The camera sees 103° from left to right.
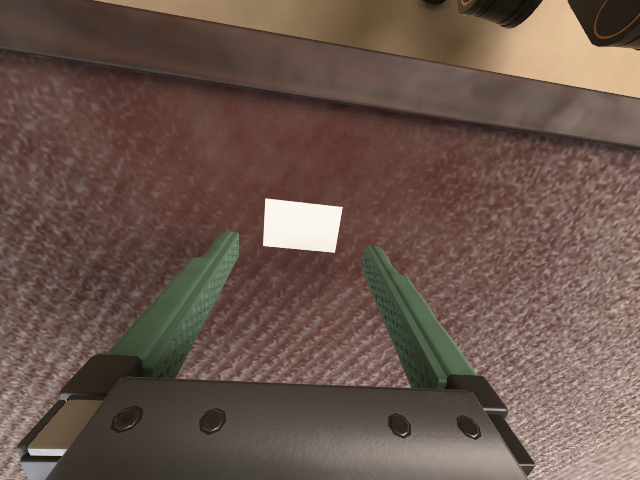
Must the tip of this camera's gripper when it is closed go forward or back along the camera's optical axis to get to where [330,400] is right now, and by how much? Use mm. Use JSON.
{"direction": "back", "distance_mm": 112}

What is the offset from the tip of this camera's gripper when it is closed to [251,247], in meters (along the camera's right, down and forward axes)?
(-0.045, -0.001, 0.044)

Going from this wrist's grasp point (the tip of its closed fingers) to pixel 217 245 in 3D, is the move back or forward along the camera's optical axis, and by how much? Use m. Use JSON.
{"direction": "back", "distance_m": 0.029}

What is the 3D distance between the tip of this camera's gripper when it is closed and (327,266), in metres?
0.06

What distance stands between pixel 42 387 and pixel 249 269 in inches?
10.09

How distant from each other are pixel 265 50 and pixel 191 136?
74 mm

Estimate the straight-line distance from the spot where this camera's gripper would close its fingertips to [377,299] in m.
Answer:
0.06

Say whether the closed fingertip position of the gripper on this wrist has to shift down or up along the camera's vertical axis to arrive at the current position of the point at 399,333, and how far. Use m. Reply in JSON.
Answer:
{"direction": "down", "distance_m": 0.032}

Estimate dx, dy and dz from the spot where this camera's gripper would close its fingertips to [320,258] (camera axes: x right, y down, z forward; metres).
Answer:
(0.012, 0.009, 0.052)

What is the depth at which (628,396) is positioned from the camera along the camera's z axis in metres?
0.32

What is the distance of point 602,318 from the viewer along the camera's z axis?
0.871 ft

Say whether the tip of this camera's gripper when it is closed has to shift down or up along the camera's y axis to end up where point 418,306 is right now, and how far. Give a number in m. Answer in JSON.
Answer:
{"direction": "down", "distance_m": 0.022}

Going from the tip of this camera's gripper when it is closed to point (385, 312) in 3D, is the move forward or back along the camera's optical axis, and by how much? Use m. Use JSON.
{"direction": "back", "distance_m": 0.046}

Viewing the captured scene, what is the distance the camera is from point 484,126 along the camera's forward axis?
18.4cm

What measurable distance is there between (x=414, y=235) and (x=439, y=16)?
2.998 ft

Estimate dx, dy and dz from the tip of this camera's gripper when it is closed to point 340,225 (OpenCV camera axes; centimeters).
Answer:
(2.8, -1.9, 4.1)

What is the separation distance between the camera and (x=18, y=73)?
157 millimetres

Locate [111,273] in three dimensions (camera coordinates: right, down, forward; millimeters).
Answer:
(-174, 28, 214)

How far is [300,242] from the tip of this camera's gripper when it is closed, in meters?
0.04

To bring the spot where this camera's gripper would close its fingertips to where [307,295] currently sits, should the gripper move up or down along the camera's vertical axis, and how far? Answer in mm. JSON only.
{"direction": "down", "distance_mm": 44}
